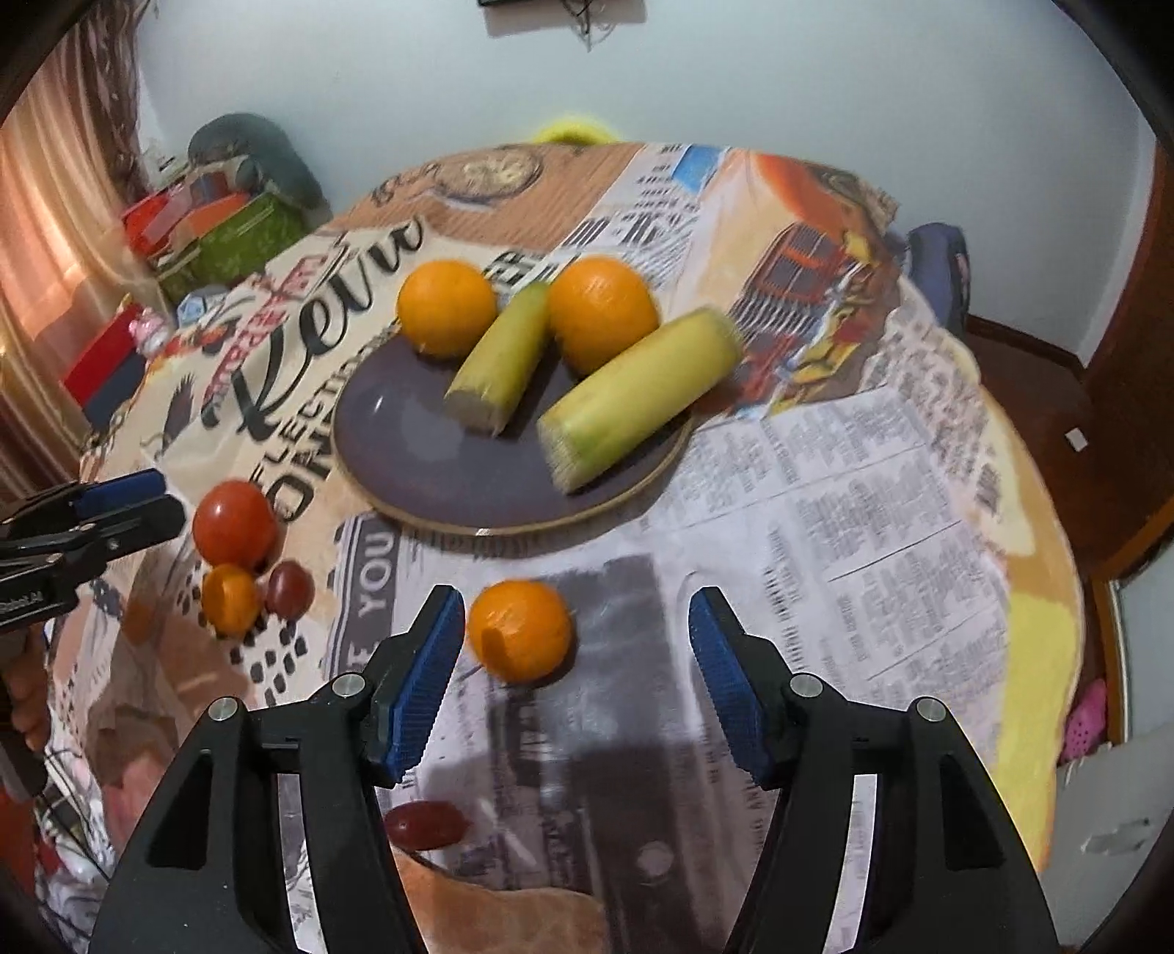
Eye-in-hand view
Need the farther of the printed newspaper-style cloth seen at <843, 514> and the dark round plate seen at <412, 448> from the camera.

The dark round plate is further away.

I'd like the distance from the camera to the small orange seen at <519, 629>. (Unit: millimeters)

That's 145 mm.

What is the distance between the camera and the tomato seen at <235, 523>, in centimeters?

The tomato seen at <235, 523> sits about 17.5 cm away.

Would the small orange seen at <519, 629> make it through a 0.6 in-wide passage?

nope

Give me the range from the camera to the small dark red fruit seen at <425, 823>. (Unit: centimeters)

Around 11.5 cm.

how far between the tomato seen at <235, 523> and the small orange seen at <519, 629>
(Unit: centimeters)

Estimated: 15.2 cm.

